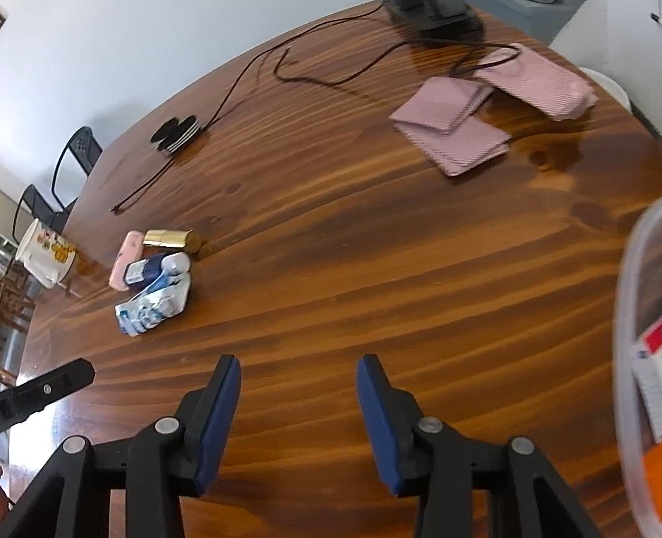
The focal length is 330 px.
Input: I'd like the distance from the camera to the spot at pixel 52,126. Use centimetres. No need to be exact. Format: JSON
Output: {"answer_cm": 157}
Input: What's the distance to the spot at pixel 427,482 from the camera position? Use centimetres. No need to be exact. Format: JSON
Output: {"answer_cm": 6}
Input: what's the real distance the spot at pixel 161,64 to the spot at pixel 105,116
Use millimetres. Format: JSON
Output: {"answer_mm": 582}
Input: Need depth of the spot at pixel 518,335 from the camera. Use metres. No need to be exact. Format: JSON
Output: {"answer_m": 0.16}
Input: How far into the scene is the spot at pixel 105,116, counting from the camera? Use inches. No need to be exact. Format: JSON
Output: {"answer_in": 65}
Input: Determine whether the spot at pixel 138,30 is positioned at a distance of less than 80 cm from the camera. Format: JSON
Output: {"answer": false}
